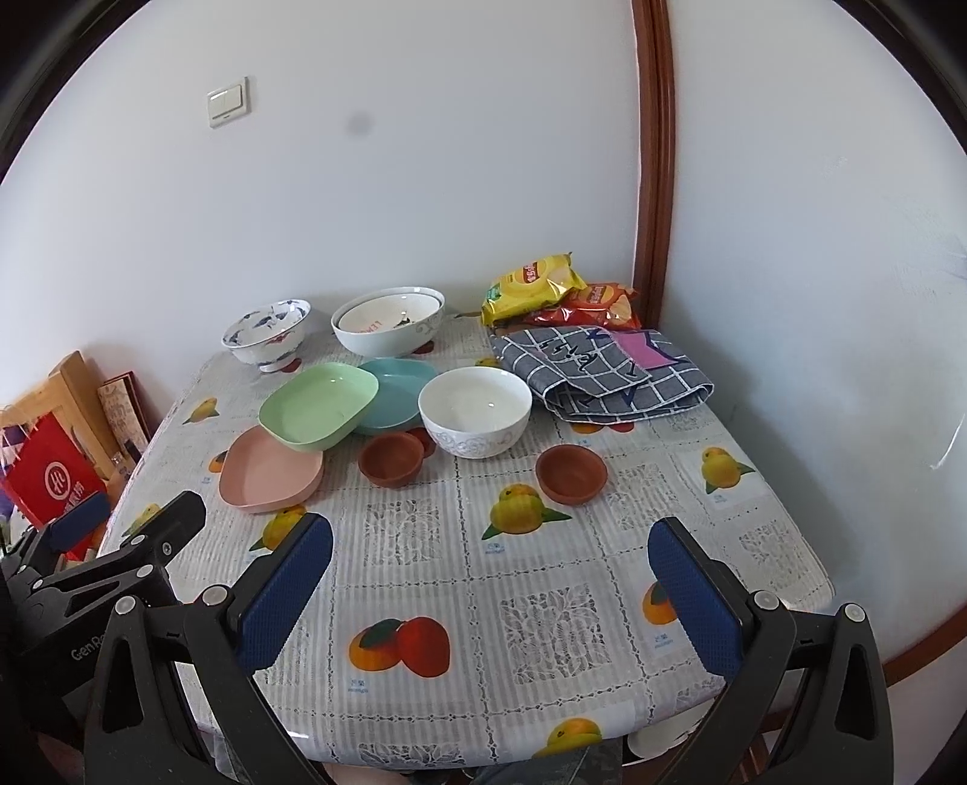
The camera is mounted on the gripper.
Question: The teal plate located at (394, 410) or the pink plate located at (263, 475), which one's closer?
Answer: pink plate

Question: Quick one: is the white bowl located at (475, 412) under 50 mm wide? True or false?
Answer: false

